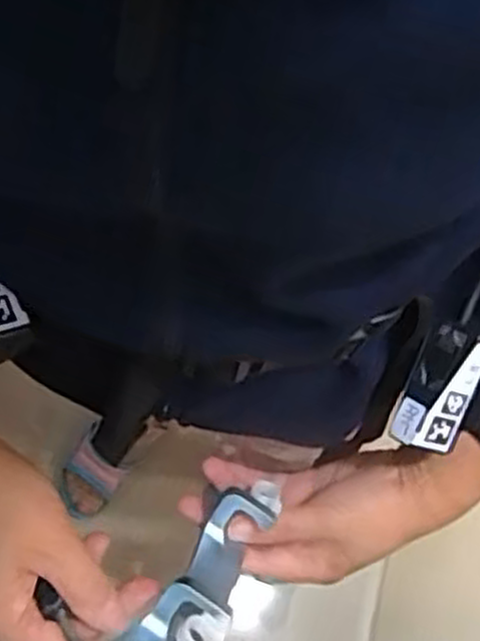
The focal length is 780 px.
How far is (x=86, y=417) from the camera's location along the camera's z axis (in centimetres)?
119.2

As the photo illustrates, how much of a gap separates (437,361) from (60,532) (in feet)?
0.678

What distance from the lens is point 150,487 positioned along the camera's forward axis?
1.163 meters

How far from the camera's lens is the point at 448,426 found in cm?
41.4

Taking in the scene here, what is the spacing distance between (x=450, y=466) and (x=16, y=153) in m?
0.290

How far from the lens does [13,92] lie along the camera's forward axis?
37.4 centimetres

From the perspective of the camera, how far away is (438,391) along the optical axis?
1.341ft

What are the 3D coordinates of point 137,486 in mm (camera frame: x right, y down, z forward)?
(-154, 244, 1158)

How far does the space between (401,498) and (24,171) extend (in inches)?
10.91

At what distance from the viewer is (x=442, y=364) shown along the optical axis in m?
0.410

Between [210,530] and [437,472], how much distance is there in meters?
0.133

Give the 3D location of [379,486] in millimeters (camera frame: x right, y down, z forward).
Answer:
(80, 96, 463)

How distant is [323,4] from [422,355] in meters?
0.259

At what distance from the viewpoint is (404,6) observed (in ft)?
0.615

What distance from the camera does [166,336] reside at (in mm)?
312

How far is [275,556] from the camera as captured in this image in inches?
18.55

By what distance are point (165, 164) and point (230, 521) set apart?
0.982ft

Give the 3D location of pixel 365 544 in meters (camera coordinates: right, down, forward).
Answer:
(0.072, 0.130, 0.464)
